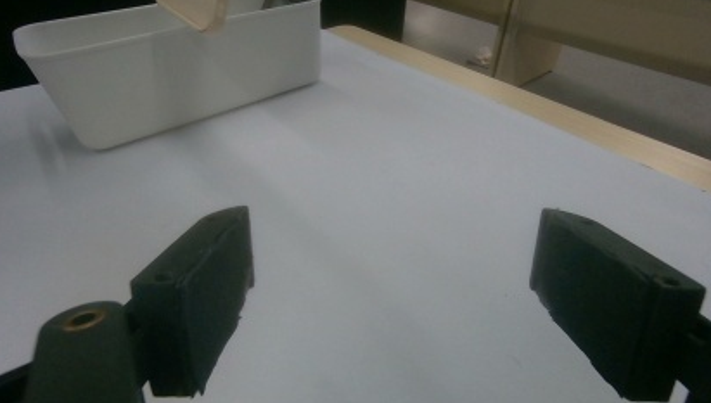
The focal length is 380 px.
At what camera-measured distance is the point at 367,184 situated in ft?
1.036

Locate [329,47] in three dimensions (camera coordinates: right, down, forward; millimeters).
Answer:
(-37, -224, 546)

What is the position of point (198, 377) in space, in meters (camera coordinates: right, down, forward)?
(-0.029, 0.032, 0.068)

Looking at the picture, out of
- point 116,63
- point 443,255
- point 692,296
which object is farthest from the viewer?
point 116,63

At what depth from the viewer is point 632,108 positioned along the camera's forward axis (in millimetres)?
1800

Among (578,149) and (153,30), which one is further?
(153,30)

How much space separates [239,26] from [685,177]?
448 millimetres

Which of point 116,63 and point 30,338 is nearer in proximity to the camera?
point 30,338

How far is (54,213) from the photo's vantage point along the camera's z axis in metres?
0.292

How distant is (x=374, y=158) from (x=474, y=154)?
0.303ft

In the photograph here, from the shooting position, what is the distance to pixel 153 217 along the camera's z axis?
11.37 inches

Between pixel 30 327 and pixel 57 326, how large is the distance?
223mm

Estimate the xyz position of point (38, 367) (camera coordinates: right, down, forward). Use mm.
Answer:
(-43, 22, 50)

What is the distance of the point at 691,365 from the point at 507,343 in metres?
0.158

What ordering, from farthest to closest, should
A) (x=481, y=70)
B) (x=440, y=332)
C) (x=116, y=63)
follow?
(x=481, y=70), (x=116, y=63), (x=440, y=332)

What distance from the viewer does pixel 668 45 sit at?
4.165ft

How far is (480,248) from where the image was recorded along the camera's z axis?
26.1 centimetres

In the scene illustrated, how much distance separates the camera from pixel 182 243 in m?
0.077

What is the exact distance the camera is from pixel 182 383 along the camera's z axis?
6.7 cm

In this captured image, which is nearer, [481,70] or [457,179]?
[457,179]

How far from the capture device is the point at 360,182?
1.041 ft

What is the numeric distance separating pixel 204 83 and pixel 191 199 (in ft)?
0.444

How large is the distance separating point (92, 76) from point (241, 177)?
148mm
